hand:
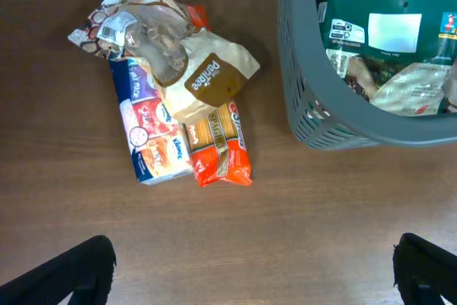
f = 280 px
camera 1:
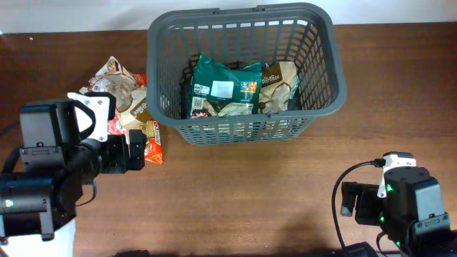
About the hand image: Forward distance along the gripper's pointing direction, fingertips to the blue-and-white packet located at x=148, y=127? Approximately 27.6 cm
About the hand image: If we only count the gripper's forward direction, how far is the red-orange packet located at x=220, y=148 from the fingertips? Approximately 27.9 cm
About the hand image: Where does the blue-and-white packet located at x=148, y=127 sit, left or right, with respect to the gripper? Left
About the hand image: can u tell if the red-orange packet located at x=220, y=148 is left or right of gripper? Left
